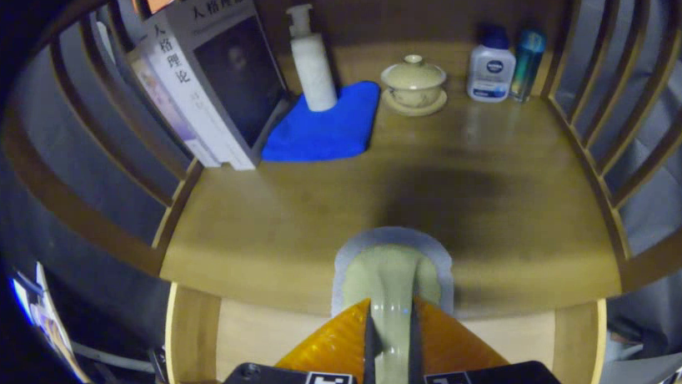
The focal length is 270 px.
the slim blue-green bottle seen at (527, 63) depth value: 260 mm.
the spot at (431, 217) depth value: 244 mm.
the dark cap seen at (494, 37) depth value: 239 mm.
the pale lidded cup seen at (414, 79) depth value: 290 mm.
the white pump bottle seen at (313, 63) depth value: 312 mm.
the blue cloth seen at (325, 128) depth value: 334 mm.
